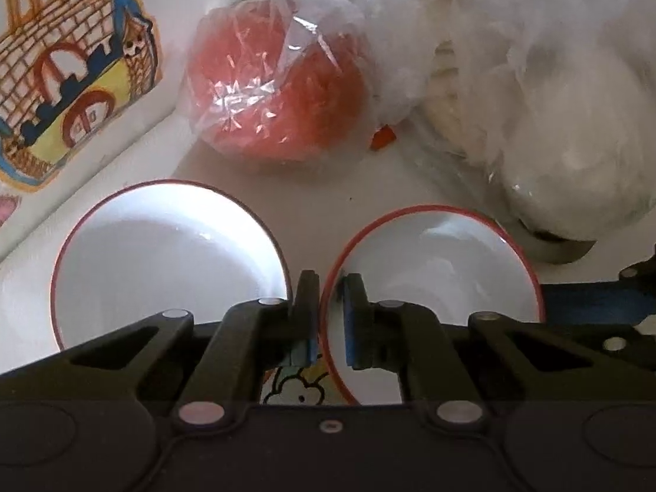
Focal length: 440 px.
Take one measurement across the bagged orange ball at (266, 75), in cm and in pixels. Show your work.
True size ≈ 6.8 cm
Endpoints: (186, 75), (368, 75)
Apparent size = 368 - 186 = 182 px
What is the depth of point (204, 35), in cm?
15.1
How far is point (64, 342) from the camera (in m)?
0.126
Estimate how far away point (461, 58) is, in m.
0.184
